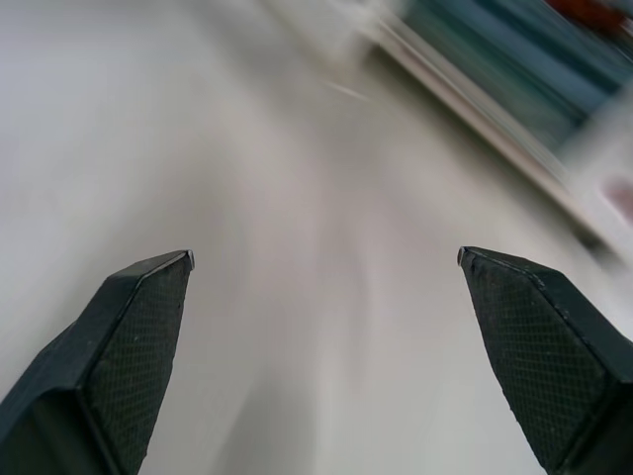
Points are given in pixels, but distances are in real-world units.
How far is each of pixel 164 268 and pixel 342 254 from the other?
11.1cm

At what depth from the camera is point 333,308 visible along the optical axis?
6.45 inches

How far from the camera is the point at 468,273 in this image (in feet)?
0.328

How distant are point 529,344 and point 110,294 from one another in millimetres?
77

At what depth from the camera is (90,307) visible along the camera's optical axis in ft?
0.217

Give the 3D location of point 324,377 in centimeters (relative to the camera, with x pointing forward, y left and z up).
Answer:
(14.2, -0.5, -5.1)

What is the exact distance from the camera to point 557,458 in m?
0.066

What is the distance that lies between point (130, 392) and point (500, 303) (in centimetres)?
7.5

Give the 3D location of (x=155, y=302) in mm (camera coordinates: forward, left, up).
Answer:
(78, 31, -13)

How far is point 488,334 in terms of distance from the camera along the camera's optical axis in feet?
0.295

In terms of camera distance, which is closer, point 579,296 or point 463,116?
point 579,296

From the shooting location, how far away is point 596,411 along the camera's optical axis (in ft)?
0.188

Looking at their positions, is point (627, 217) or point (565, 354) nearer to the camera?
point (565, 354)

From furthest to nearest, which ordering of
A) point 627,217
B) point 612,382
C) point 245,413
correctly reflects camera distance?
point 627,217
point 245,413
point 612,382

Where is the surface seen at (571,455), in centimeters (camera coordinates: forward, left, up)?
(6.3, -4.2, -3.6)

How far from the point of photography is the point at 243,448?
114 millimetres

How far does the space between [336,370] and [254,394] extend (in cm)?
3.3

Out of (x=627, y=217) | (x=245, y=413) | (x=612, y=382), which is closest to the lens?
(x=612, y=382)

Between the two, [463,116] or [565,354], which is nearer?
[565,354]

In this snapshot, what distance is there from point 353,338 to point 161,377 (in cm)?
9.0

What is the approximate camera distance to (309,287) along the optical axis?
6.57 inches

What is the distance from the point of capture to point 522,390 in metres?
0.075

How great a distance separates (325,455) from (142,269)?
86mm
